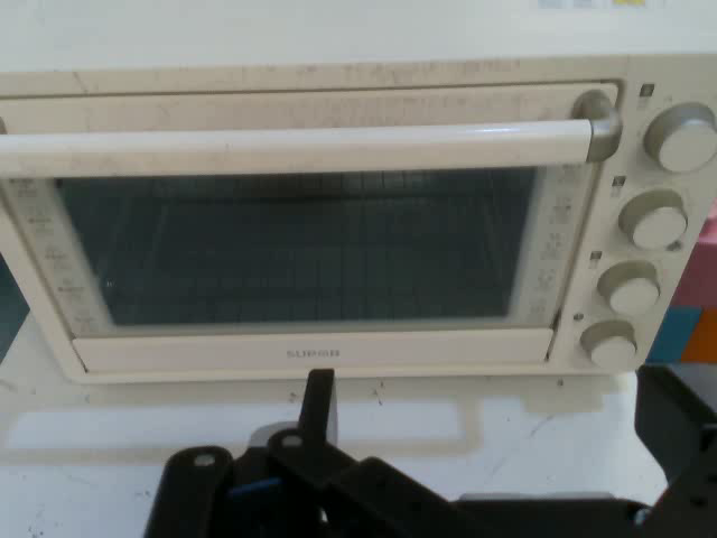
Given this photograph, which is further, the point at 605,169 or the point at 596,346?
the point at 596,346

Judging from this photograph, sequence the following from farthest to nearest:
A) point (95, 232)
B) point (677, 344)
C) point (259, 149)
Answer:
point (677, 344) > point (95, 232) > point (259, 149)

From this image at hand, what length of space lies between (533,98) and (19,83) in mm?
303

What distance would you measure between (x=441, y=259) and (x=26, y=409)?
1.279 ft

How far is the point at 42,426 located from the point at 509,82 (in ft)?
1.573

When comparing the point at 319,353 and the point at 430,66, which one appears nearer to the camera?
the point at 430,66

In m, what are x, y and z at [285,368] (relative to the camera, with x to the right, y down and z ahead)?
(-0.064, 0.087, 0.587)

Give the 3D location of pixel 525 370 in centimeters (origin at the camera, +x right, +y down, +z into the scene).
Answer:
(14.3, 8.8, 58.2)

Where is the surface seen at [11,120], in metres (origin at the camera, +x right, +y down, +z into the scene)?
(-0.211, -0.090, 0.415)

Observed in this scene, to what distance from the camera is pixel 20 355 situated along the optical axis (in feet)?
2.136

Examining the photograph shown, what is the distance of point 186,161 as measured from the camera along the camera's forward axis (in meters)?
0.377

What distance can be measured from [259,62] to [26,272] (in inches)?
9.84

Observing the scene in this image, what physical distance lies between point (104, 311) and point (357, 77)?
0.980ft

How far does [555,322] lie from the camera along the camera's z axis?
0.551 metres

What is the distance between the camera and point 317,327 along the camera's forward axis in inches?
22.63

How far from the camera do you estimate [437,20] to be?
0.427 m

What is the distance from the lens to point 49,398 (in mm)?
614

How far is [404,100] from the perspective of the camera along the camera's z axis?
0.407 metres

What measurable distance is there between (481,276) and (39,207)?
0.329 m

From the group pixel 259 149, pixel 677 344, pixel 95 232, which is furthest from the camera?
pixel 677 344

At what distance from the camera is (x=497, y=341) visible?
0.568 meters

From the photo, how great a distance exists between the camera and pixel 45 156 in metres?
0.375

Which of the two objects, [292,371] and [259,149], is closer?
[259,149]
